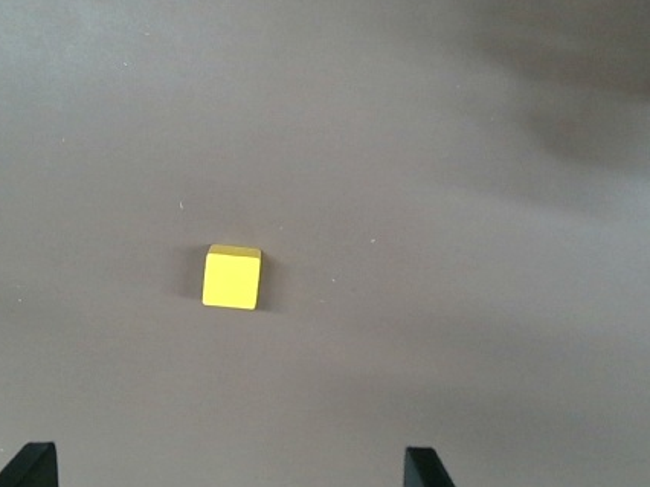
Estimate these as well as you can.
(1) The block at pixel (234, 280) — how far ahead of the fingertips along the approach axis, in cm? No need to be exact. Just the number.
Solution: 39
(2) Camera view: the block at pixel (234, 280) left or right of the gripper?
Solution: left
